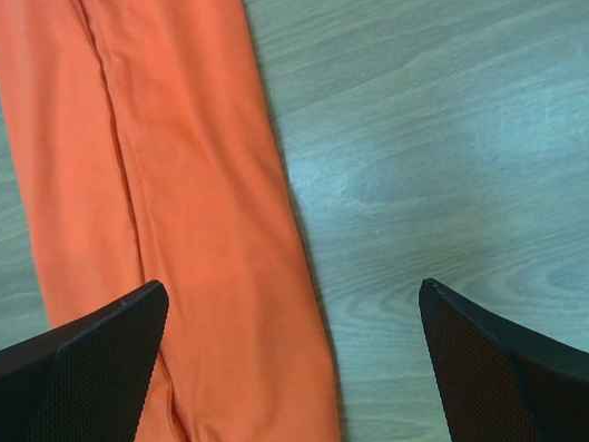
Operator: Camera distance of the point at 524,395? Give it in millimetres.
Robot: Relative to the camera, the point at 524,395 sits at a depth of 75 millimetres.
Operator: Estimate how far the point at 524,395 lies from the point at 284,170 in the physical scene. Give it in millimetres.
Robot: Measured point to point, the point at 284,170 and the point at 524,395 are 206 millimetres apart.
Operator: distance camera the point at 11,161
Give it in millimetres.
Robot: The scene depth at the point at 11,161 is 353 millimetres.
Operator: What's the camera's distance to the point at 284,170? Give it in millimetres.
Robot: The scene depth at the point at 284,170 is 266 millimetres.
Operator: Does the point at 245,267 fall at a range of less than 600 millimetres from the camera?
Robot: yes
